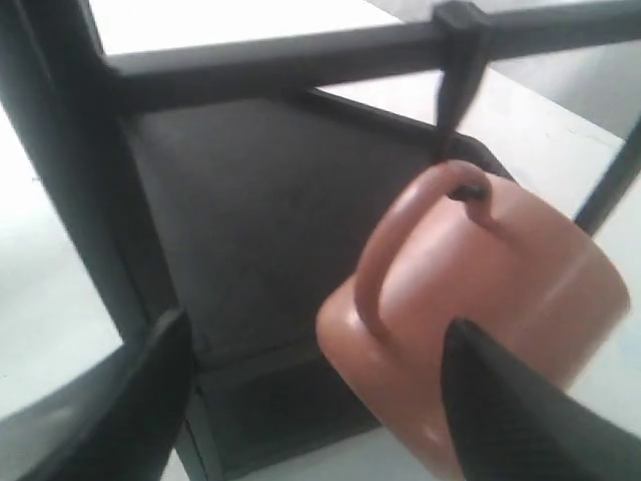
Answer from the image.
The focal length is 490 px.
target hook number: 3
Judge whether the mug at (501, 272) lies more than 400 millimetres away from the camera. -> No.
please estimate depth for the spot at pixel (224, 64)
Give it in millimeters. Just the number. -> 113
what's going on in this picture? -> a pinkish mug is tilted by a dark rack, with its handle next to a hook-like bar and blurry dark gripper fingers in front.
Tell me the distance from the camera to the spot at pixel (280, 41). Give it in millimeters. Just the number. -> 120
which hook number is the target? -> the target is hook number 3.
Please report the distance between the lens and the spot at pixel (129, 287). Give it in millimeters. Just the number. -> 152
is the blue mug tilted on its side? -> the mug is tilted, but it's a pinkish-red colour, not blue.
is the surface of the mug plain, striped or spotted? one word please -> plain
